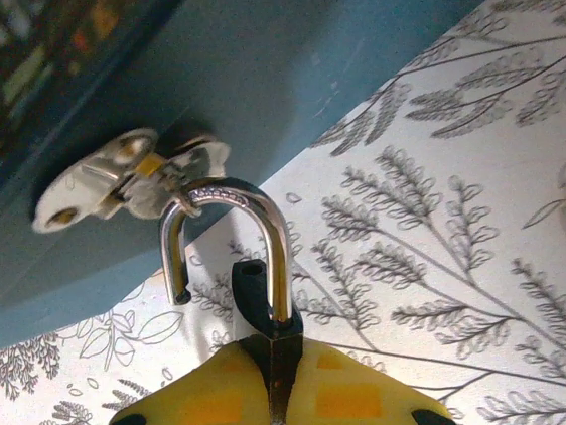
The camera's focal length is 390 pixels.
As for the blue starry-night tin at (250, 68) and the padlock at (250, 292), the farther away is the padlock.
As for the spot at pixel (424, 79) and the silver shackle at (277, 242), the farther away is the spot at pixel (424, 79).
As for the spot at pixel (107, 341) and the silvery hasp at (124, 179), the farther away is the spot at pixel (107, 341).
